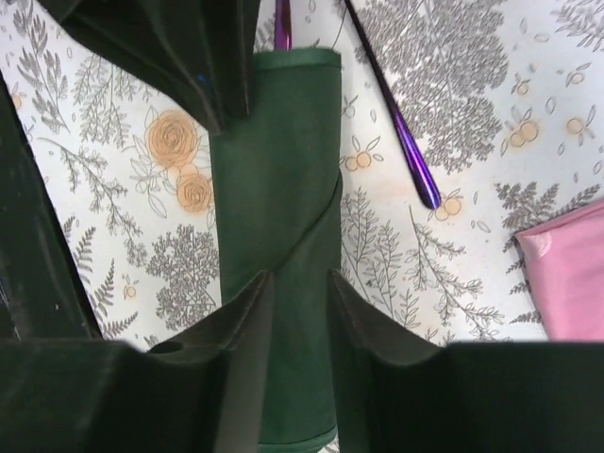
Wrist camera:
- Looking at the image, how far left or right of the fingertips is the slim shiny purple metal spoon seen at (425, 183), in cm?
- 7.6 cm right
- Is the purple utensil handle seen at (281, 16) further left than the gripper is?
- yes
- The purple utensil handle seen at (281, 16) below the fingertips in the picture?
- no
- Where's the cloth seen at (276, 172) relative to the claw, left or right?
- left
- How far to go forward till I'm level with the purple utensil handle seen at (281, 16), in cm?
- 17.8 cm
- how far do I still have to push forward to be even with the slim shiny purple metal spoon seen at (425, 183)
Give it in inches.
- 3.4 in
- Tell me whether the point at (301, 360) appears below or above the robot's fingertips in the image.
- below
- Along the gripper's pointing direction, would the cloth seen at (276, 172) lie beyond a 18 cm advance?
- no
